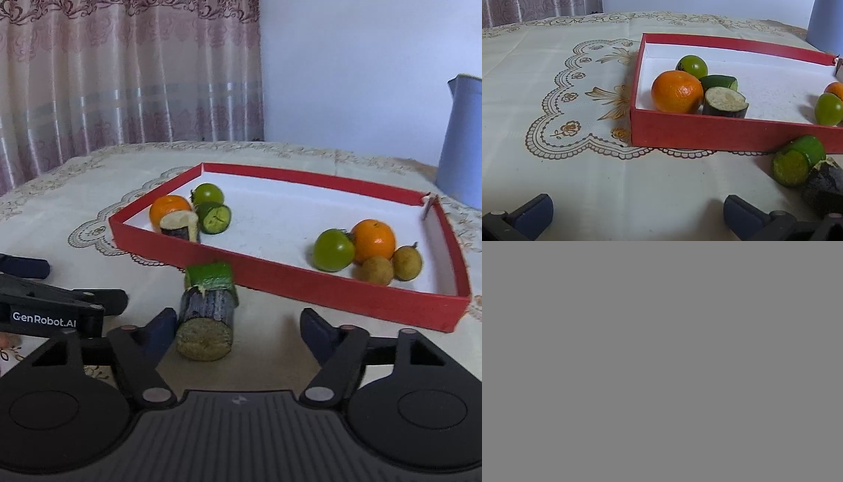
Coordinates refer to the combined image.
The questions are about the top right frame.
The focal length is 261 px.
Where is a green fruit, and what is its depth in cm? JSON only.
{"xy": [692, 65], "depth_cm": 24.2}
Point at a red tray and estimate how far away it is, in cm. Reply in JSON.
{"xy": [750, 137], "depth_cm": 17.5}
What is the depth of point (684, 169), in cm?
17.6
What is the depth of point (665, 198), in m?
0.156
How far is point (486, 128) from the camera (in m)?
0.211
